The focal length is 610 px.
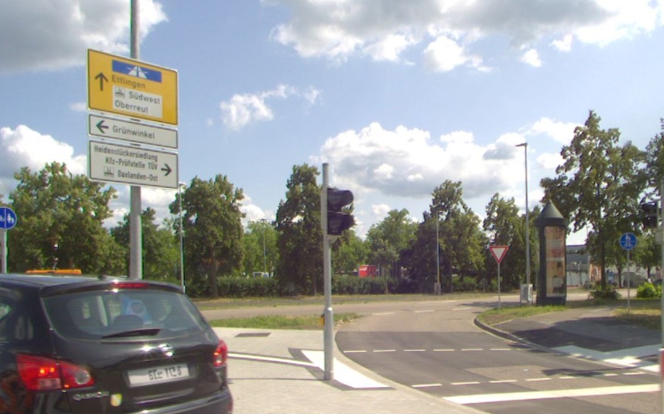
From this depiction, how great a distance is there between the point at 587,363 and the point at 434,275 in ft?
183

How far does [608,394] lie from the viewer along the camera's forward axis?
855 cm

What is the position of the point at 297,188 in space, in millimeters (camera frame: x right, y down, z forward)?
(-2934, -1510, 54772)

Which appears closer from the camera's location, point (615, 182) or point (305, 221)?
point (615, 182)

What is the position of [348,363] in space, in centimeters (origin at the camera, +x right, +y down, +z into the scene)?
(34, 299, 1190)

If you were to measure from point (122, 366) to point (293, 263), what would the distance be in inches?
2054

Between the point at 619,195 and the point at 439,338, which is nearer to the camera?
the point at 439,338

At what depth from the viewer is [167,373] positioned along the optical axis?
4268 millimetres

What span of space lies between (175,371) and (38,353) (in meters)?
0.86

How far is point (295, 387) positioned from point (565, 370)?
5.48m

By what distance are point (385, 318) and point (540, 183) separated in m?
18.8

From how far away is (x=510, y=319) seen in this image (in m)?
22.4

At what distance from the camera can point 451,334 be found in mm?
17924

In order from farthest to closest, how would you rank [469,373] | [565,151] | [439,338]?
[565,151] → [439,338] → [469,373]

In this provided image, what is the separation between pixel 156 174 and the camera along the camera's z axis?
1371cm

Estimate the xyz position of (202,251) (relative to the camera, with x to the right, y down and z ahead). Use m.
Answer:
(-10.07, 3.48, 49.15)

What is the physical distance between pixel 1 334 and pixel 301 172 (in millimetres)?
52042

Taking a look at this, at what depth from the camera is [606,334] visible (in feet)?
51.3

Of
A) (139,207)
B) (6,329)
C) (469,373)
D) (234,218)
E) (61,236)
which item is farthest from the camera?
(139,207)

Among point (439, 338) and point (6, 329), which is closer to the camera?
point (6, 329)

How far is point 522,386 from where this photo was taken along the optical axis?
928 cm

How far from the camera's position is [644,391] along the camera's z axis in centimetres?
879

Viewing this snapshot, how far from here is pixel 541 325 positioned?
18601 millimetres
